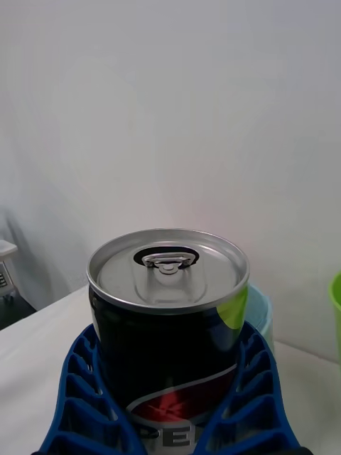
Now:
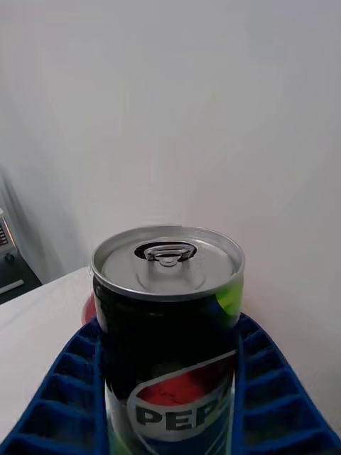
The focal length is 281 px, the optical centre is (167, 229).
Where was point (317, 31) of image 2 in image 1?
[237, 101]
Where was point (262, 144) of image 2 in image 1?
[221, 158]
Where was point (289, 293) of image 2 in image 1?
[251, 247]
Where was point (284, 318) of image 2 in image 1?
[251, 266]
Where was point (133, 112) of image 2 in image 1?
[138, 149]
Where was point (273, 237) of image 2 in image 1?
[235, 212]
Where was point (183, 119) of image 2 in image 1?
[173, 150]
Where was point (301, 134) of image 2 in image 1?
[239, 150]
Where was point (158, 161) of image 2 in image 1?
[158, 178]
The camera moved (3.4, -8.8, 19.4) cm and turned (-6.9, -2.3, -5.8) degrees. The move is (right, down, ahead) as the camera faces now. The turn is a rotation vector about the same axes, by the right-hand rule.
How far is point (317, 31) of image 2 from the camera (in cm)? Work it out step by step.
Same point in image 1: (237, 101)
Lens distortion: small
With the camera's turn undone = (237, 101) rotated by (6.9, 2.3, 5.8) degrees = (269, 65)
Disparity in x = 269 - 317 = -48 px
Pixels from centre = 269 - 167 = 102 px
Depth = (focal length * move right - pixels from centre * move ahead) / disparity = (281 * 3.4 - 102 * 19.4) / (-48) = (955.4 - 1978.8) / (-48) = -1023.4 / (-48) = 21.3 cm
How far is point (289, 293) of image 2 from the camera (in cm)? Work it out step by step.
Same point in image 1: (251, 247)
Lens distortion: small
With the camera's turn undone = (251, 247) rotated by (6.9, 2.3, 5.8) degrees = (263, 222)
Disparity in y = 222 - 293 = -71 px
Pixels from centre = 222 - 229 = -7 px
Depth = (focal length * move down - pixels from centre * move ahead) / disparity = (281 * (-8.8) - (-7) * 19.4) / (-71) = (-2472.8 - (-135.8)) / (-71) = -2337 / (-71) = 32.9 cm
